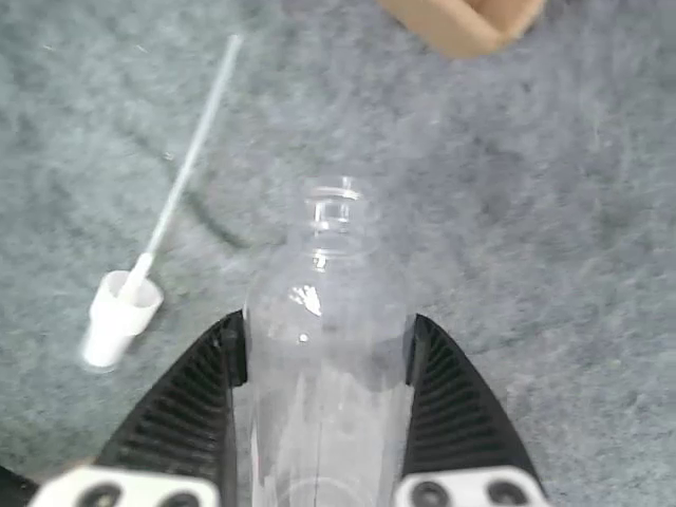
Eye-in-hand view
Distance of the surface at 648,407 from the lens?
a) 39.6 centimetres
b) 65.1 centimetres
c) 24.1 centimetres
c
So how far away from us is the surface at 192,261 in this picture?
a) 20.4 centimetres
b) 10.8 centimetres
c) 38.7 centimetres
a
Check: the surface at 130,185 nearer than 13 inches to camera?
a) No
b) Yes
b
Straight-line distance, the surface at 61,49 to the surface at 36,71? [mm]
13 millimetres
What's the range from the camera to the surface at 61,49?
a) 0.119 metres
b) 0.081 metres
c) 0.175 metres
c
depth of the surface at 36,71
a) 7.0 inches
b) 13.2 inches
a
